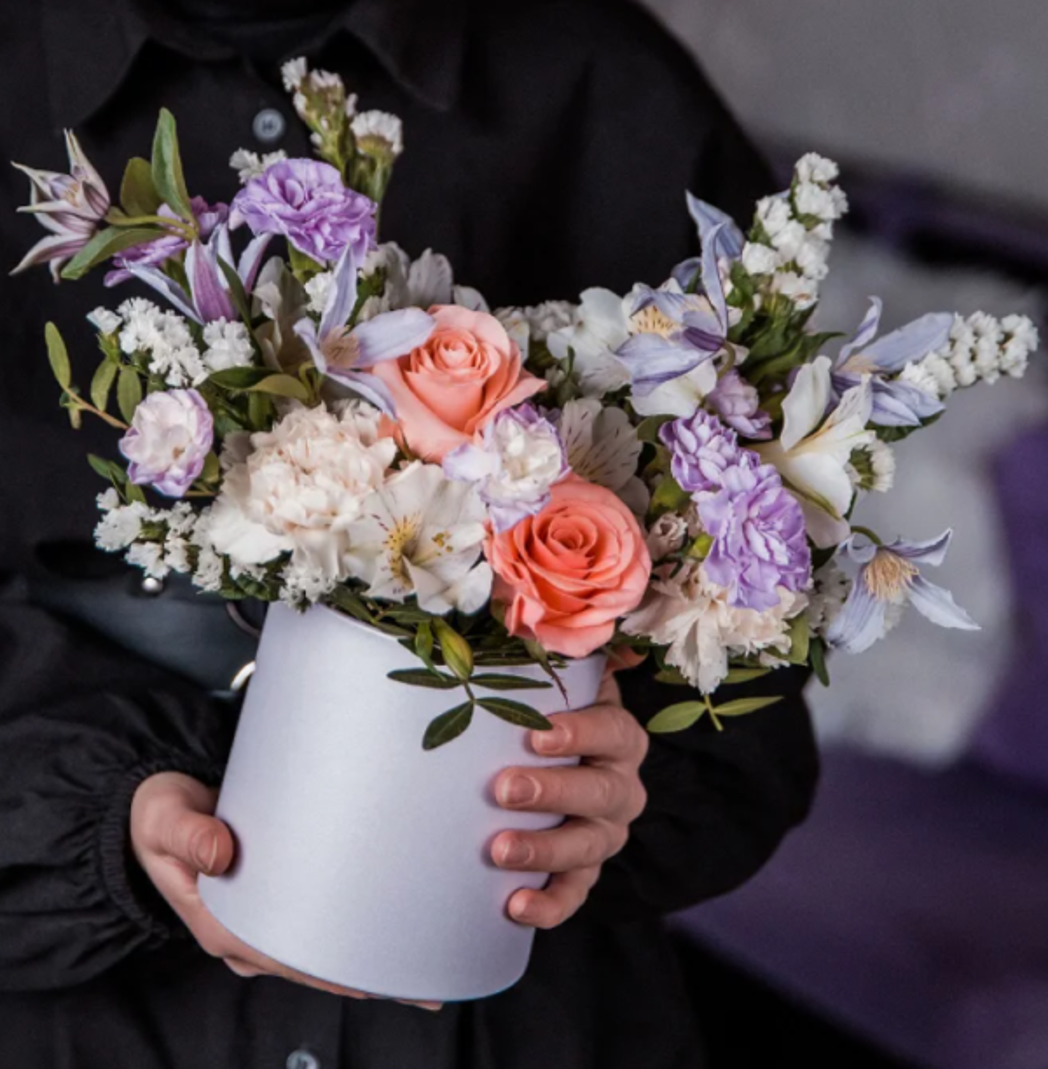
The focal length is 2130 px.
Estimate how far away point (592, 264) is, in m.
1.04
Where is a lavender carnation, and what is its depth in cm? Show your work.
Position in the image: (755, 535)
Opposite edges: (741, 451), (769, 608)
Span in the image = √((769 - 741)² + (608 - 451)²) = 159 px
Actual span ≈ 5.0 cm
Distance = focal length × actual span / span in the image = 2130 × 5.0 / 159 = 67.0 cm
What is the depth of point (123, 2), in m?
0.94
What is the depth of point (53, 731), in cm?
88.9
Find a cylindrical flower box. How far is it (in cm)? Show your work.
Position in the image: (374, 818)
Opposite edges: (315, 608), (427, 996)
Span in the image = √((427 - 315)² + (996 - 608)²) = 404 px
Actual span ≈ 14.4 cm
Distance = focal length × actual span / span in the image = 2130 × 14.4 / 404 = 75.9 cm
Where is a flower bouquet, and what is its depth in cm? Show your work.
Position in the image: (475, 509)
Opposite edges: (98, 530), (1020, 369)
Span in the image = √((1020 - 98)² + (530 - 369)²) = 936 px
Actual span ≈ 31.3 cm
Distance = focal length × actual span / span in the image = 2130 × 31.3 / 936 = 71.2 cm
